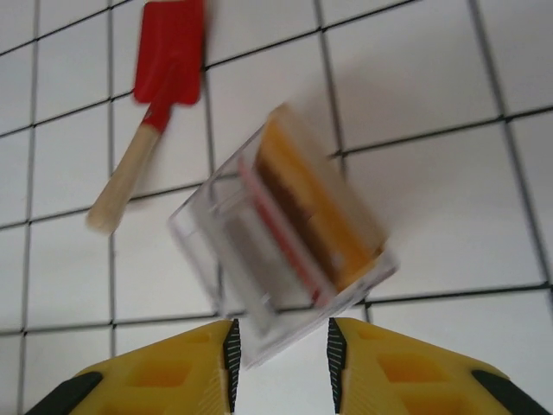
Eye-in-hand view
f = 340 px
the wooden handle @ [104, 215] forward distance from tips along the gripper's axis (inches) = 5.7
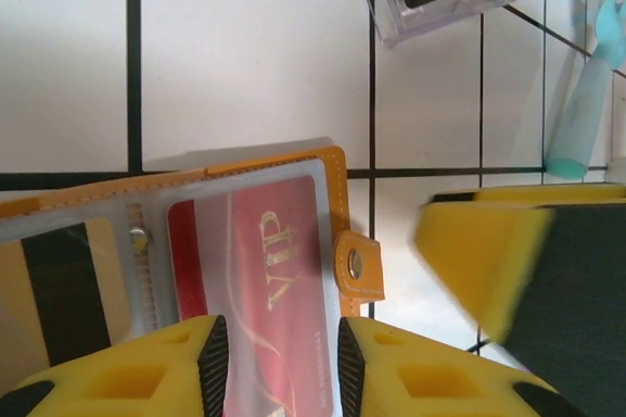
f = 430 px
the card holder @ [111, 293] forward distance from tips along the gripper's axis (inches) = 0.4
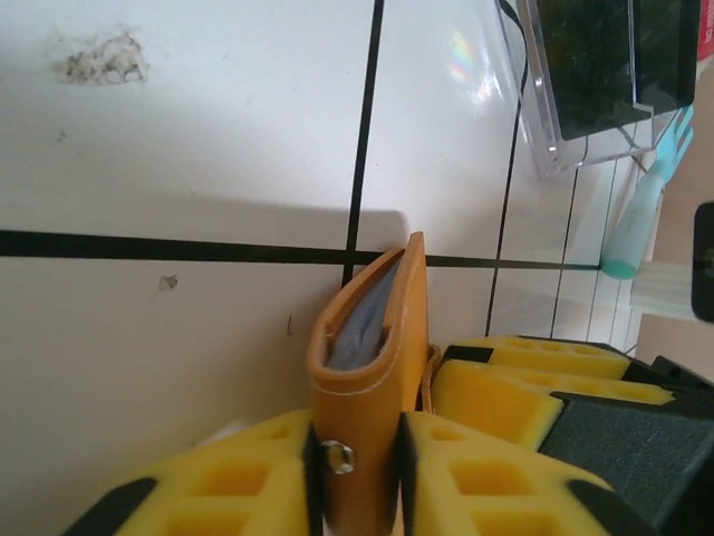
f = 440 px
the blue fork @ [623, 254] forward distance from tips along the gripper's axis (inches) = 9.6
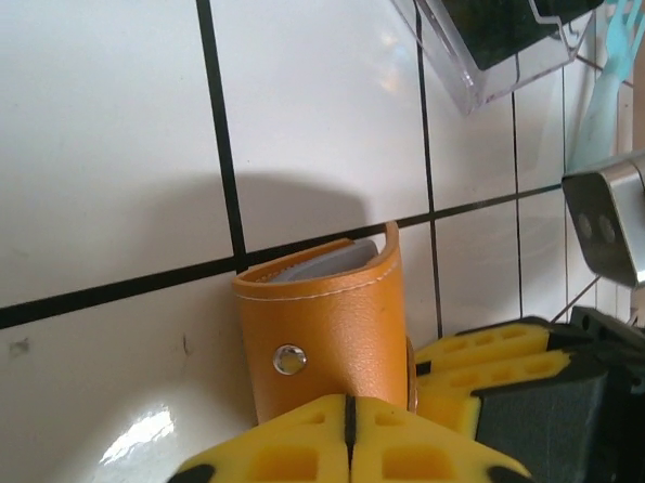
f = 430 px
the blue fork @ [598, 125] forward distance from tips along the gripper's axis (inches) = 11.1
